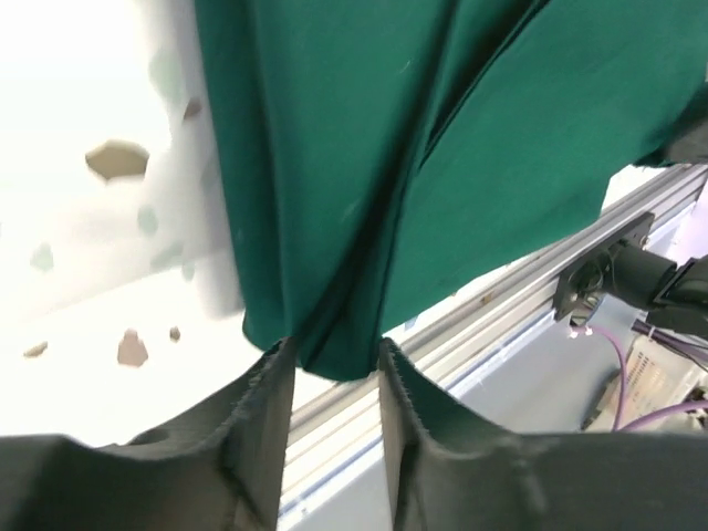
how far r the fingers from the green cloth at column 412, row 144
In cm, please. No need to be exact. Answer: Approximately 7 cm.
